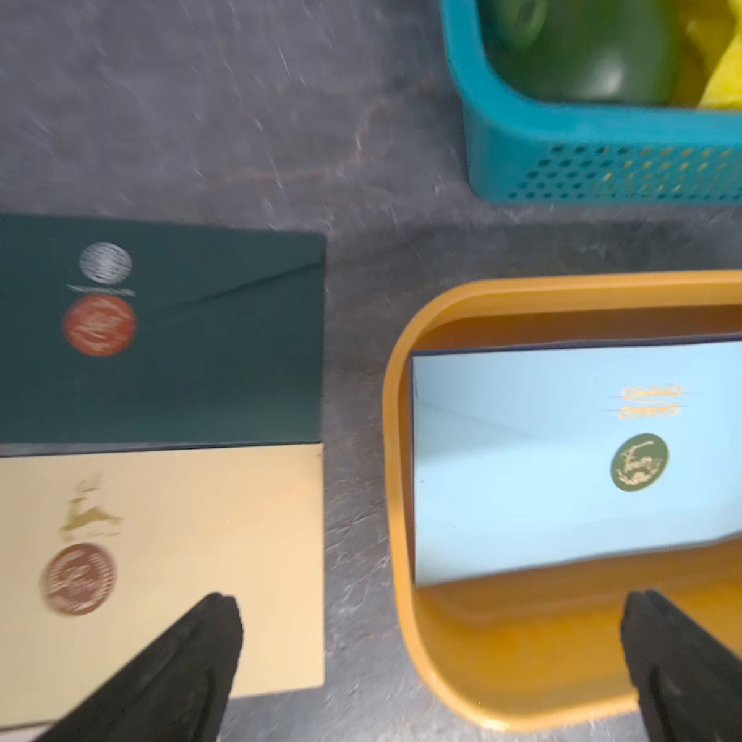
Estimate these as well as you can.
<question>Which direction, left or right, do you sweep the light blue envelope to get it closer to the gripper, as the camera sees it?</question>
<answer>left</answer>
<question>Starting at the middle of the photo, does the path to the light blue envelope head towards or away from the left border?</question>
<answer>away from</answer>
